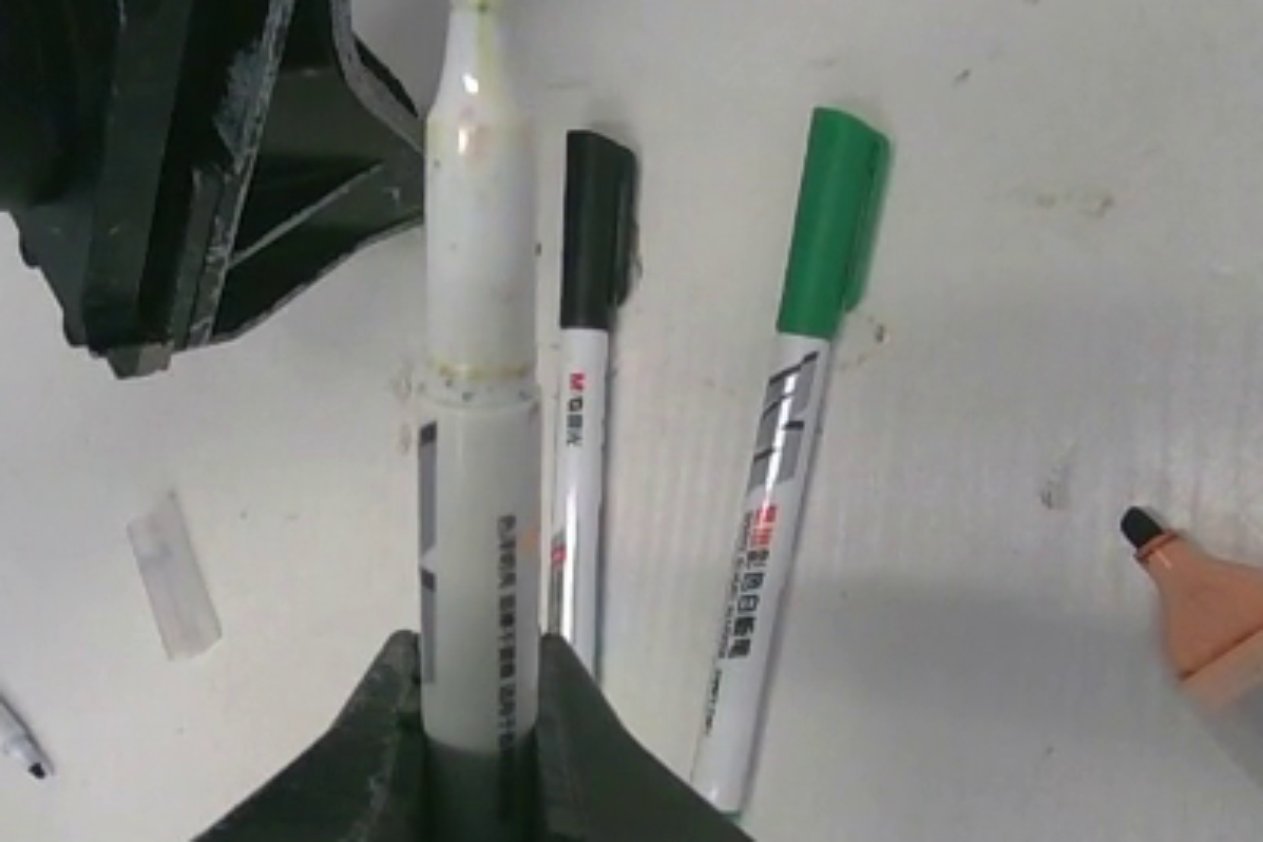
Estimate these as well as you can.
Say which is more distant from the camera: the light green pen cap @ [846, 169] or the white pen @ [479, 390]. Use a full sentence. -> From the camera's viewpoint, the farther of the light green pen cap @ [846, 169] and the white pen @ [479, 390] is the light green pen cap.
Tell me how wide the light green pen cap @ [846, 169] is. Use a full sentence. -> The true width of the light green pen cap @ [846, 169] is 15 mm.
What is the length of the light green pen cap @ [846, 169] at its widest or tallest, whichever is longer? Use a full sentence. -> The span of the light green pen cap @ [846, 169] along its longest direction is 40 mm.
